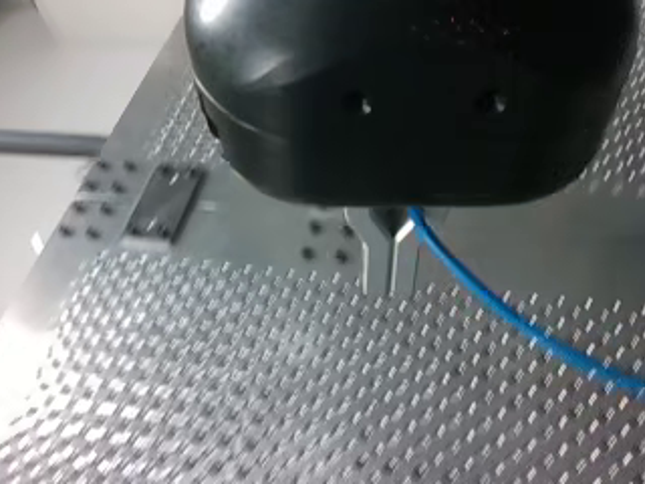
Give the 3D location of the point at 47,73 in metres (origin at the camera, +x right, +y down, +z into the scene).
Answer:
(-0.894, -0.547, 2.050)

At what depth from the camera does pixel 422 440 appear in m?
0.42

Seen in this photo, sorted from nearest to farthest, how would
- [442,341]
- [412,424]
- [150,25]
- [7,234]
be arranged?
[412,424], [442,341], [7,234], [150,25]

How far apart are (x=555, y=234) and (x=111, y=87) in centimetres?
173.7

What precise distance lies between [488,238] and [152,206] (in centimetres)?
31.6

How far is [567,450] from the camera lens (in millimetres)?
400

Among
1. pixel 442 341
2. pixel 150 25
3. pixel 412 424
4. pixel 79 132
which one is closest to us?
pixel 412 424

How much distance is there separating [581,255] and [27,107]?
6.188 ft

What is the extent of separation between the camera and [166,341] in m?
0.50

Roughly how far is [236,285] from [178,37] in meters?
0.40

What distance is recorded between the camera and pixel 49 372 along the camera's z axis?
1.656 ft

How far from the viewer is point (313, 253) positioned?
0.54 metres

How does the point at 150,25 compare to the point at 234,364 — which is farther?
the point at 150,25

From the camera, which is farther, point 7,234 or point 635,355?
point 7,234

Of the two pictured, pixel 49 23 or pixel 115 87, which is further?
pixel 49 23

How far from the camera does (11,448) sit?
1.538 ft

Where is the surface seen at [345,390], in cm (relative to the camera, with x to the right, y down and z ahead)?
(1.7, 11.0, 45.2)

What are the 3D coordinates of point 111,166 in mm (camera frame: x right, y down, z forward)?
(-218, -78, 646)

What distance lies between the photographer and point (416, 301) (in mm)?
491

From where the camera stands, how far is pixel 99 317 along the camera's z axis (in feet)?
1.74

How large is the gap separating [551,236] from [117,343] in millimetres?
371

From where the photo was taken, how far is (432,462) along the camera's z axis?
0.41 metres

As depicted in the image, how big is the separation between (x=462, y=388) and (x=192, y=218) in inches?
11.68
